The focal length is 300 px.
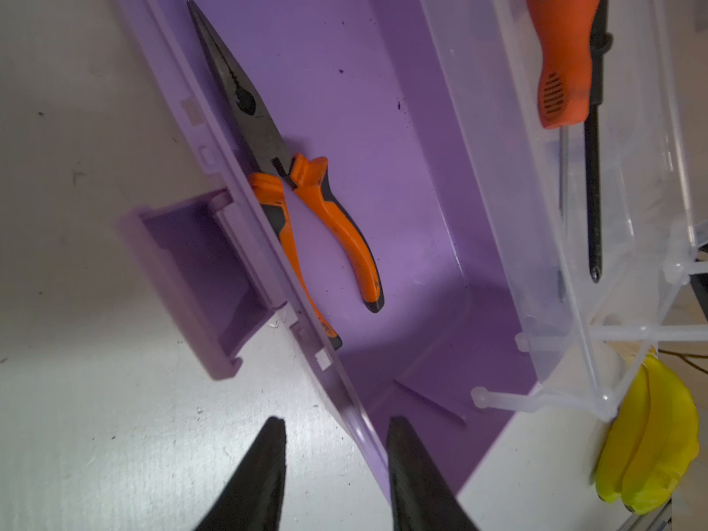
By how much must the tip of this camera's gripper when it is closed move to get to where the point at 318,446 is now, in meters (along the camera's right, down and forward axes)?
(-0.016, 0.051, 0.084)

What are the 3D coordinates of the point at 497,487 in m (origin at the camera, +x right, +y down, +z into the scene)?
(0.127, 0.185, 0.271)

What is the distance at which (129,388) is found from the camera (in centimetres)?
12.8

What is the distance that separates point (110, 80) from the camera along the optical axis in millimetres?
121

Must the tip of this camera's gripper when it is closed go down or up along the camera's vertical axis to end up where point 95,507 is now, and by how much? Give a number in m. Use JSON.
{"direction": "down", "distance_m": 0.048}

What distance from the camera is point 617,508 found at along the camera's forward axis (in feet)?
1.328

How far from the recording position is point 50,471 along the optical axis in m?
0.114

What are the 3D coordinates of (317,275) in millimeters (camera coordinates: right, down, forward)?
(-21, 5, 167)

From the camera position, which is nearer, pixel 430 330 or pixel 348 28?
pixel 348 28

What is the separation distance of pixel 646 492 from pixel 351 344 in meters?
0.378

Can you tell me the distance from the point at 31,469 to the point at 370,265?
16.8 cm

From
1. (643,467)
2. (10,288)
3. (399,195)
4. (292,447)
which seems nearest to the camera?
(10,288)

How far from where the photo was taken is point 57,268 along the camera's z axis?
11.4 centimetres

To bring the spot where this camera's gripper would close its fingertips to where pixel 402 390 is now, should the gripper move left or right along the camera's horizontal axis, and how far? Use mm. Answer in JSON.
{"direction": "right", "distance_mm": 37}

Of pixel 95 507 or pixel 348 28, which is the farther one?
pixel 348 28

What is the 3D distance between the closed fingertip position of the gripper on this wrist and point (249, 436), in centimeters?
8.7

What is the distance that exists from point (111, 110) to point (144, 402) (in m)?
0.122

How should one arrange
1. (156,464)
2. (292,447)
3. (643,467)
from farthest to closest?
(643,467), (292,447), (156,464)

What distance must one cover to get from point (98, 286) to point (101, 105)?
7.2cm

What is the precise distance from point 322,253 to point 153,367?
9.7 cm

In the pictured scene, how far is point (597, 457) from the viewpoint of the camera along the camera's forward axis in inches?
14.64

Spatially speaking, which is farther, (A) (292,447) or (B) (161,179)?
(A) (292,447)

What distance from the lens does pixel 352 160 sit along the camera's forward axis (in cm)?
17.5

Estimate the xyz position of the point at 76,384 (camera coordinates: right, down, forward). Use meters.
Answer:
(-0.117, 0.047, 0.118)

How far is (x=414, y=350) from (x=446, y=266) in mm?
60

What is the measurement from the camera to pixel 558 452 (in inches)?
12.78

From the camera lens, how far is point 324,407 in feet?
0.587
